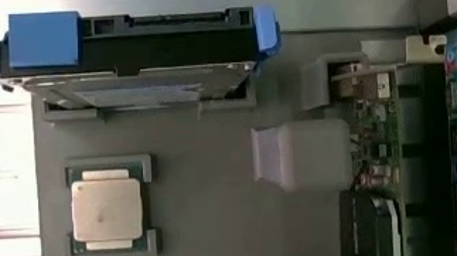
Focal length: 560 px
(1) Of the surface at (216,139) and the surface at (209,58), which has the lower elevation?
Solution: The surface at (216,139).
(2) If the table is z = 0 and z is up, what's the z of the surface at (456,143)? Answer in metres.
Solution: 0.022 m.
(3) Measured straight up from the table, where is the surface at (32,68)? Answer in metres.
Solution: 0.154 m.
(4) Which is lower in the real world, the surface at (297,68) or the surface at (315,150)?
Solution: The surface at (297,68).
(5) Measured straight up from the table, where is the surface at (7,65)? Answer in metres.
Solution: 0.152 m.
